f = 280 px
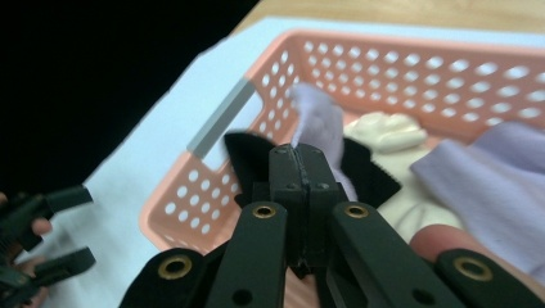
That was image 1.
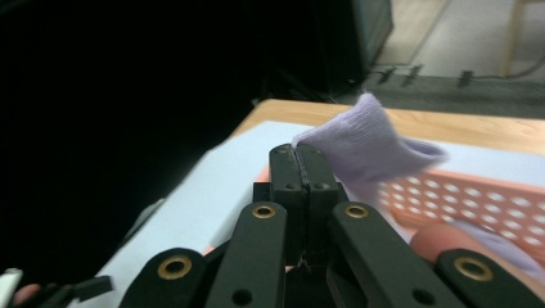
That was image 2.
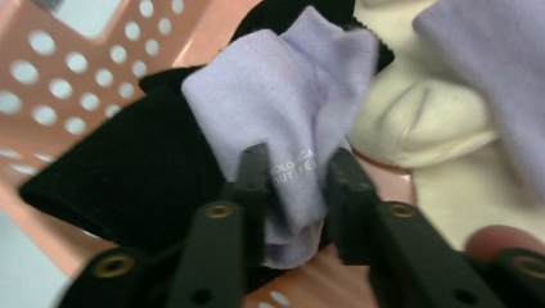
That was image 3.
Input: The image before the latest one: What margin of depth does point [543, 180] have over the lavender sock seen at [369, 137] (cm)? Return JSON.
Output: {"value_cm": 16.0}
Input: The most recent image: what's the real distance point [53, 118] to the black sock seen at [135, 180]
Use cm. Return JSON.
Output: {"value_cm": 7.7}
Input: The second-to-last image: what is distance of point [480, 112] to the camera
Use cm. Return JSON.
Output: {"value_cm": 116.8}
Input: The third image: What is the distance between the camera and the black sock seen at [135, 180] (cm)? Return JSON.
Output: {"value_cm": 9.8}
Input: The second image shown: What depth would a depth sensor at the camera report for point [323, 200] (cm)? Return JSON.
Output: {"value_cm": 7.8}
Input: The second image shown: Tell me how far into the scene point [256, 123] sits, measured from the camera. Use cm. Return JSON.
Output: {"value_cm": 56.9}
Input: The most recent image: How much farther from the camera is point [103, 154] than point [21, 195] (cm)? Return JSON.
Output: {"value_cm": 2.0}
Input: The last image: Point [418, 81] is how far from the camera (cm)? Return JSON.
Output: {"value_cm": 12.9}
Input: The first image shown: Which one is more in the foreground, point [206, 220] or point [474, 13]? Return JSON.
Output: {"value": "point [206, 220]"}
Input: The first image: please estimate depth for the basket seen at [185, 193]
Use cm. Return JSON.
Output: {"value_cm": 22.2}
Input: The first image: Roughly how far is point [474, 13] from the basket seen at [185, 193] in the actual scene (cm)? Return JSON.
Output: {"value_cm": 36.0}
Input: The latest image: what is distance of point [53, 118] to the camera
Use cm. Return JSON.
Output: {"value_cm": 13.7}
